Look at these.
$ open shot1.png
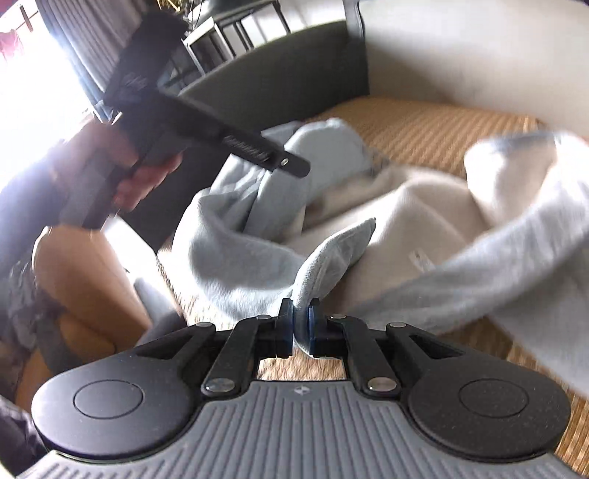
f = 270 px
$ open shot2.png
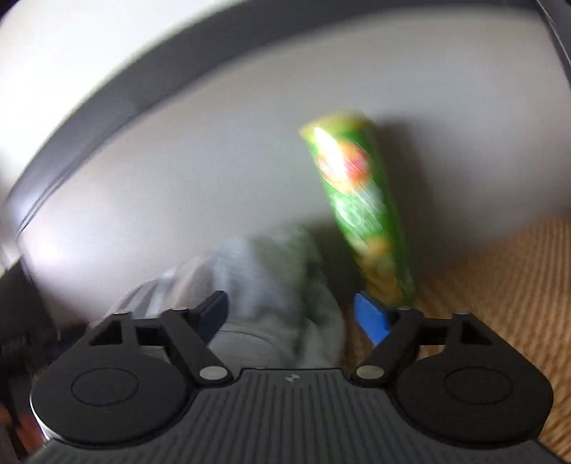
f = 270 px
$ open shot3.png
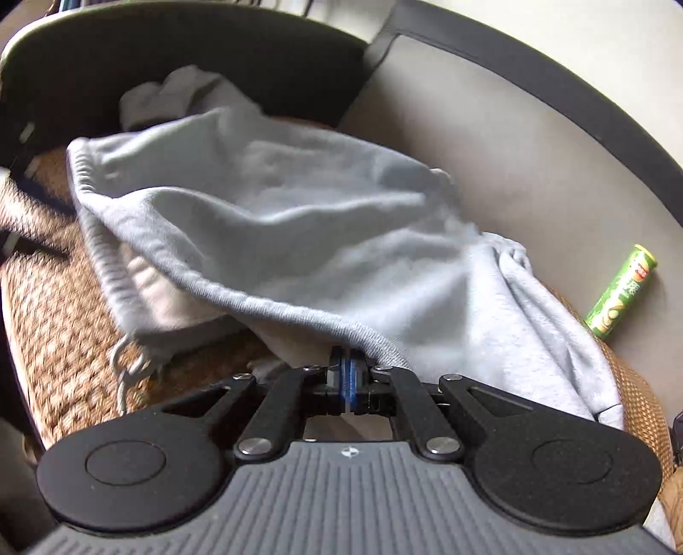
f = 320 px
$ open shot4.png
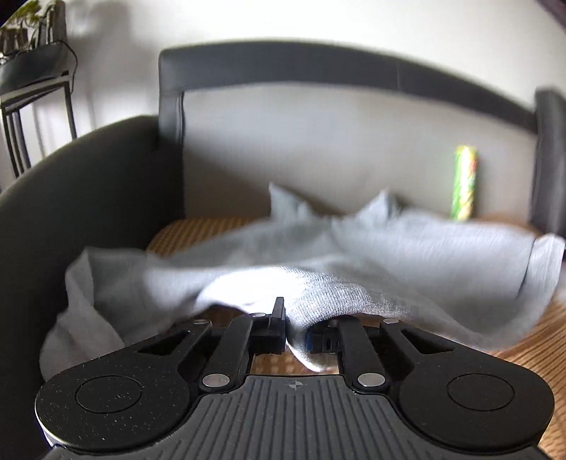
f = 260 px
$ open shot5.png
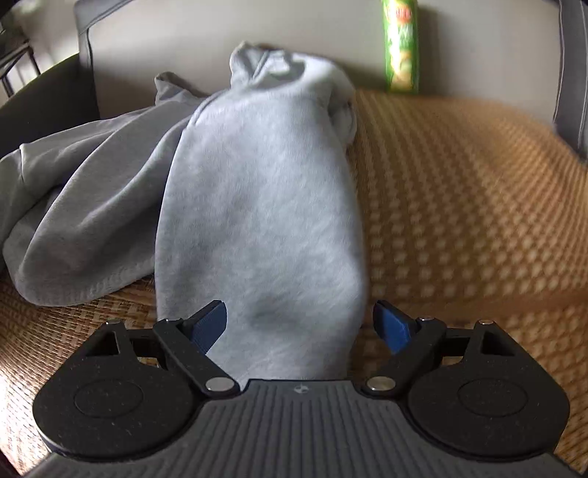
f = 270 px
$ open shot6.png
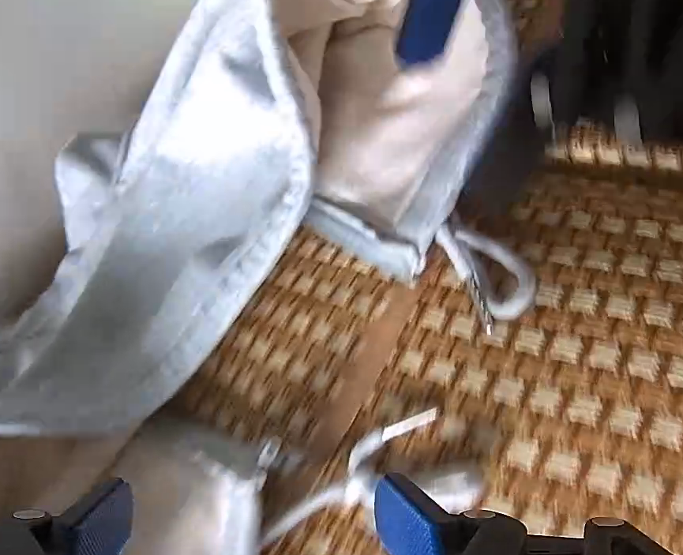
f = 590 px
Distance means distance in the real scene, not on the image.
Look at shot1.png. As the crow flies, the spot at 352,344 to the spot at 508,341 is seven inches.
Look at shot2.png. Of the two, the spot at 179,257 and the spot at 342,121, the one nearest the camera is the spot at 342,121.
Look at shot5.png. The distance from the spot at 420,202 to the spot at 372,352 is five inches.
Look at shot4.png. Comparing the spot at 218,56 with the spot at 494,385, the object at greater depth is the spot at 218,56.
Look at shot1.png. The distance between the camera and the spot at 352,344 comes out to three inches.
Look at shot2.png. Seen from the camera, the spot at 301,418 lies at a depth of two inches.
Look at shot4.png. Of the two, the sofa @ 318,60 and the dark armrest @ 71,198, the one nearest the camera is the dark armrest.
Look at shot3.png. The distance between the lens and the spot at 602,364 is ten inches.
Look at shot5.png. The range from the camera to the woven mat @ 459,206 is eight inches.
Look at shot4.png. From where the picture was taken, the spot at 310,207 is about twenty-six inches away.
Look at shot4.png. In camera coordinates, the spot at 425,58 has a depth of twenty-two inches.
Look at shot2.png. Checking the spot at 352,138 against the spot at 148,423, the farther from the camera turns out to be the spot at 352,138.
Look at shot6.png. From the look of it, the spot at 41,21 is twenty-two inches from the camera.
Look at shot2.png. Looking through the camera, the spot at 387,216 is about ten inches away.
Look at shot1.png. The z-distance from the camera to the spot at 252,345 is three inches.
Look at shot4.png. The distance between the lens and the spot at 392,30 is twenty inches.
